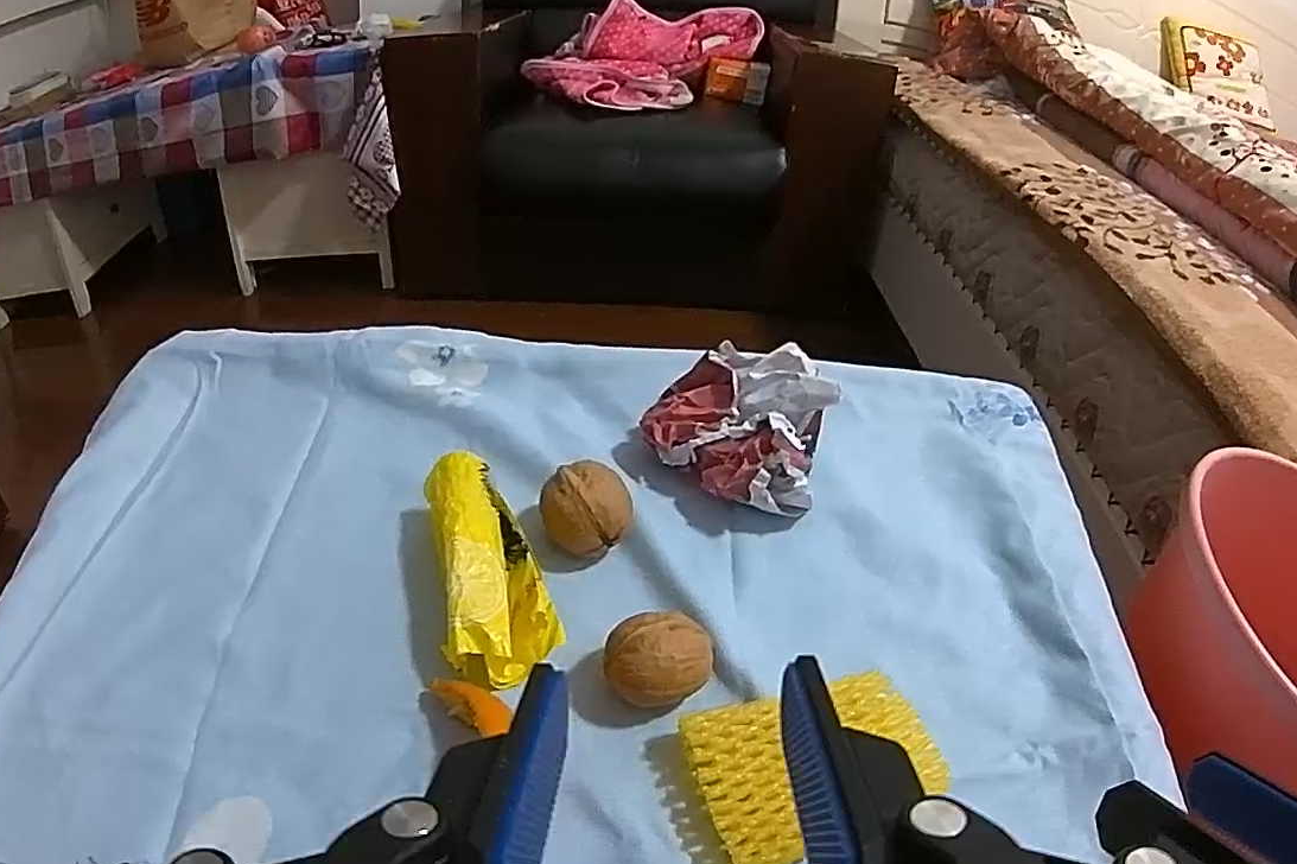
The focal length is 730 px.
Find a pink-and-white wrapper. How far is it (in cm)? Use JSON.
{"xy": [739, 423], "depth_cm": 31.8}
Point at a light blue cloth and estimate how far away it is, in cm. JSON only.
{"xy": [205, 653], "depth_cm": 23.6}
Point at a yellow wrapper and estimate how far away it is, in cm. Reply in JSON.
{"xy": [502, 626], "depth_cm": 23.9}
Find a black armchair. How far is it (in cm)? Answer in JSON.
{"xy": [713, 203], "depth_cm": 121.5}
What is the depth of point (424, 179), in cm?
118.5
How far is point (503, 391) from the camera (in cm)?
35.5
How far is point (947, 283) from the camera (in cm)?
102.5
